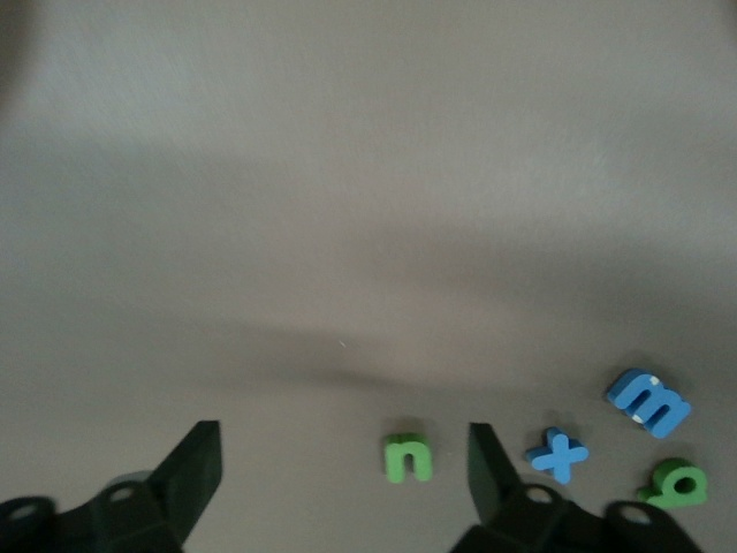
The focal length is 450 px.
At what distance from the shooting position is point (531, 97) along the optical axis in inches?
7.72

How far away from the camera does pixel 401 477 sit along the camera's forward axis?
0.23m

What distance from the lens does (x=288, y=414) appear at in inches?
9.03

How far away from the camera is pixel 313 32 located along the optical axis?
0.622 ft

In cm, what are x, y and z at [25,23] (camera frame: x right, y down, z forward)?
(-14.6, -10.9, 18.8)

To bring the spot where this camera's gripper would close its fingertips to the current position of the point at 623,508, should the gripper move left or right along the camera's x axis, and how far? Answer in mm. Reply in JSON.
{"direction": "right", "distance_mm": 67}

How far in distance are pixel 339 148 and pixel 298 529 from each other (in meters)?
0.20

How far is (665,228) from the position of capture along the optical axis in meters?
0.21

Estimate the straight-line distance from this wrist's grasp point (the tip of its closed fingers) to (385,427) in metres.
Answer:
0.07

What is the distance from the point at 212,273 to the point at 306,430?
93 millimetres

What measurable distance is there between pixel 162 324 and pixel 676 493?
0.28 meters

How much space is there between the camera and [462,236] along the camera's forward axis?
210 millimetres

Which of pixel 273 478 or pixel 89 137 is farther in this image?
pixel 273 478

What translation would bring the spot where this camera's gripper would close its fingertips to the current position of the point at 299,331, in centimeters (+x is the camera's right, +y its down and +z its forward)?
(-2.5, -3.8, 5.5)

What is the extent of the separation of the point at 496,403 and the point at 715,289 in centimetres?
12.1

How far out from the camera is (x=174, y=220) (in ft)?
0.68

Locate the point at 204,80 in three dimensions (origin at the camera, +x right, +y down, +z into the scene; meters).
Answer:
(-0.073, -0.088, 0.193)

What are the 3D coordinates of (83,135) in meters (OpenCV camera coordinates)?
(-0.129, -0.065, 0.198)

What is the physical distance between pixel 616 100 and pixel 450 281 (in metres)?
0.11

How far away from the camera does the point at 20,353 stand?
22.0cm

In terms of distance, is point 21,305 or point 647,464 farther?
point 647,464

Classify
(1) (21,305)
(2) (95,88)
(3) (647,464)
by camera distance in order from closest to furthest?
(2) (95,88) < (1) (21,305) < (3) (647,464)

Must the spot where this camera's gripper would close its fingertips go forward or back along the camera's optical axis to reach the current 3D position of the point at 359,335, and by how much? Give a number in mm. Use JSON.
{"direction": "forward", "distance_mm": 56}

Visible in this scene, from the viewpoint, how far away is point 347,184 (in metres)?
0.20

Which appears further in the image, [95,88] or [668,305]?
[668,305]

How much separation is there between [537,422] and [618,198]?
119 millimetres

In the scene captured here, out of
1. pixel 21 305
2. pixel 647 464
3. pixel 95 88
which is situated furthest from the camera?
pixel 647 464
